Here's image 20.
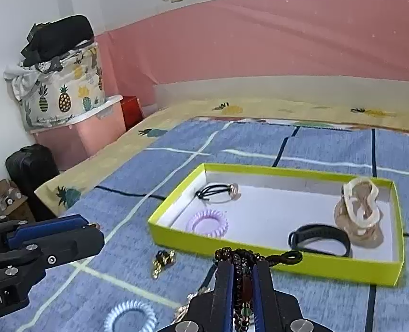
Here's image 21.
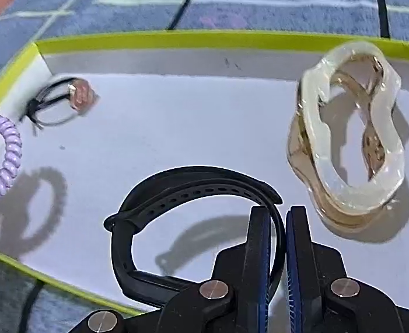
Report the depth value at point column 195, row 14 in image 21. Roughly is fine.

It's about 1 foot away.

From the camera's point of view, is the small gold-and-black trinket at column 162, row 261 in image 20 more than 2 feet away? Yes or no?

No.

